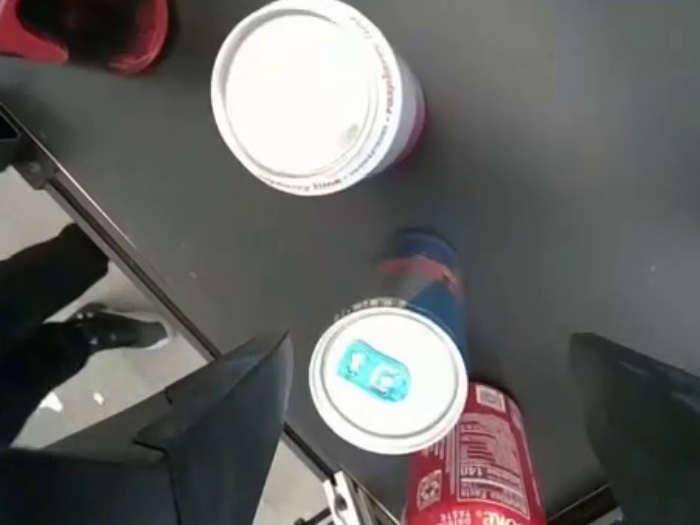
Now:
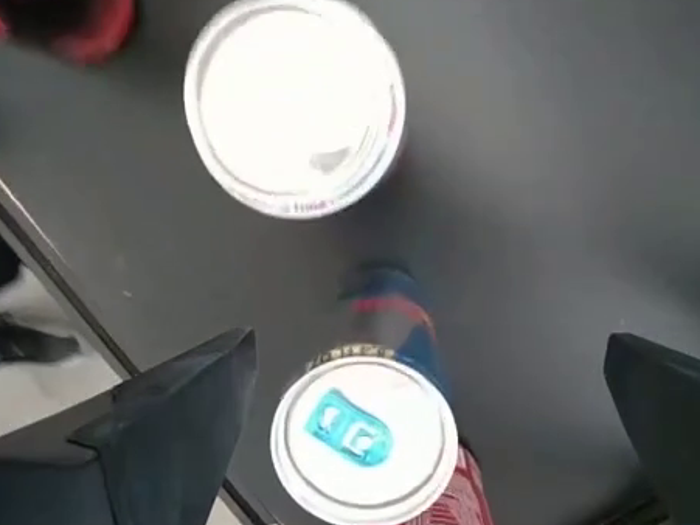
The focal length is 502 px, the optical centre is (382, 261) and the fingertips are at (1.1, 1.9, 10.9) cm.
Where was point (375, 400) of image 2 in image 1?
[394, 346]
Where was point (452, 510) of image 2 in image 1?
[489, 447]
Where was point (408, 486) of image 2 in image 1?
[429, 419]
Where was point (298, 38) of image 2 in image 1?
[301, 38]
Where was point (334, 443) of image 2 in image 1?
[362, 383]
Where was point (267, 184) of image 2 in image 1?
[291, 168]
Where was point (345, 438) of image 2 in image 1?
[371, 379]
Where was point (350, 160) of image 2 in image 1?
[355, 142]
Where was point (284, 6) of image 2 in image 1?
[289, 12]
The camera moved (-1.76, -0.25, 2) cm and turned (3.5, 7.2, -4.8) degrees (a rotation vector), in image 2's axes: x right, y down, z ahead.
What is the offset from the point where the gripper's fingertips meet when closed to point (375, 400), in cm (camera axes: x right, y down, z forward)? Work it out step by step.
Match in image 1: (394, 346)
Lens distortion: small
Corrected for the turn = (394, 346) rotated by (-3.5, -7.2, 4.8) degrees = (322, 377)
Parallax in x = 322 - 375 = -53 px
Pixels from centre = 322 - 382 = -60 px
Depth = (focal length × move right - pixels from centre × move ahead) / parallax = (502 × (-1.76) - (-60) × 2) / (-53) = (-883.52 - (-120)) / (-53) = -763.52 / (-53) = 14.4 cm
Right of the camera = (x - centre x) × depth / focal length = (375 - 382) × 14.4 / 502 = -0.2 cm
Down from the camera = (y - centre y) × depth / focal length = (400 - 261) × 14.4 / 502 = 4.0 cm
From the fingertips = (right, down, depth) - fingertips = (-0.2, 4.0, 14.4) - (1.1, 1.9, 10.9) = (-1.3, 2.1, 3.5) cm
Between the fingers? no
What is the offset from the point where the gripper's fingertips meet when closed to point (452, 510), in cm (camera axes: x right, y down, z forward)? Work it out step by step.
Match in image 1: (489, 447)
Lens distortion: small
Corrected for the turn = (489, 447) rotated by (-3.5, -7.2, 4.8) degrees = (409, 485)
Parallax in x = 409 - 452 = -43 px
Pixels from centre = 409 - 382 = 27 px
Depth = (focal length × move right - pixels from centre × move ahead) / parallax = (502 × (-1.76) - 27 × 2) / (-43) = (-883.52 - 54) / (-43) = -937.52 / (-43) = 21.8 cm
Right of the camera = (x - centre x) × depth / focal length = (452 - 382) × 21.8 / 502 = 3.0 cm
Down from the camera = (y - centre y) × depth / focal length = (510 - 261) × 21.8 / 502 = 10.8 cm
From the fingertips = (right, down, depth) - fingertips = (3.0, 10.8, 21.8) - (1.1, 1.9, 10.9) = (1.9, 8.9, 10.9) cm
Between the fingers? no
